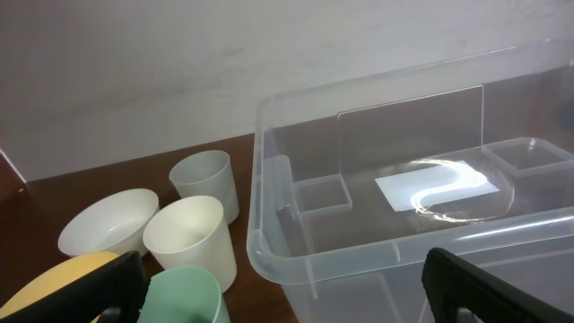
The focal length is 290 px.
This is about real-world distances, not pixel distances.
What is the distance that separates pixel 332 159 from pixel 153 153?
1.435ft

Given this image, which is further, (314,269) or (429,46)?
(429,46)

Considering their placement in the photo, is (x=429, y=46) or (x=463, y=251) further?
(x=429, y=46)

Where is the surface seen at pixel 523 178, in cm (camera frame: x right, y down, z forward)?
(28.1, 1.9, 34.4)

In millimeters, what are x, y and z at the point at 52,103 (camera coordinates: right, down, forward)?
(-478, -119, 584)

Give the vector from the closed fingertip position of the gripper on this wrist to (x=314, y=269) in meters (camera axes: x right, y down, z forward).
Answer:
(0.015, 0.023, 0.058)

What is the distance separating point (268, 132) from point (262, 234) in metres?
0.186

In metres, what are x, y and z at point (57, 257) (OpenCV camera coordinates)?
(-0.325, 0.135, 0.407)

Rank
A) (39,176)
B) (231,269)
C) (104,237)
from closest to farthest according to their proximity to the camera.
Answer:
(231,269)
(104,237)
(39,176)

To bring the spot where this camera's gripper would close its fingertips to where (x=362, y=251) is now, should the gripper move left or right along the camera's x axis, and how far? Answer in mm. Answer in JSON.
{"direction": "right", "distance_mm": 40}

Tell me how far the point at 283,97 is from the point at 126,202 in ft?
0.934

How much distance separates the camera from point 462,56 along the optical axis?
0.588m

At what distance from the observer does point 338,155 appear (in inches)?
15.69

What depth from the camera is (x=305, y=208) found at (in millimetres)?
373

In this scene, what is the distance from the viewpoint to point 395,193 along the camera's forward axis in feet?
1.196

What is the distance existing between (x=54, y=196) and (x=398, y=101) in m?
0.659

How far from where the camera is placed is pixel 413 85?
0.357 metres

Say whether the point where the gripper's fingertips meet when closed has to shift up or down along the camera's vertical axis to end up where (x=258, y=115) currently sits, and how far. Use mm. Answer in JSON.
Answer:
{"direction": "up", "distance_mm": 88}

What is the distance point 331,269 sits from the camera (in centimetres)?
15.3

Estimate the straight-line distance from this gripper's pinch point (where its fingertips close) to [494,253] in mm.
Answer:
132

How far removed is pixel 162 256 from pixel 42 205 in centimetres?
47.6

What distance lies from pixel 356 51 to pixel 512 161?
32.8 centimetres

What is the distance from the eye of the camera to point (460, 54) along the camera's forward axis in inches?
23.08

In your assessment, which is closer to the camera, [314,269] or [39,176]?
[314,269]

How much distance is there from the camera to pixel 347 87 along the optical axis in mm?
352

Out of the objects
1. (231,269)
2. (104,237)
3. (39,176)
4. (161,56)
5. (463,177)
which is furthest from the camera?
(39,176)

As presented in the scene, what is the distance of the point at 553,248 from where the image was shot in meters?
0.158
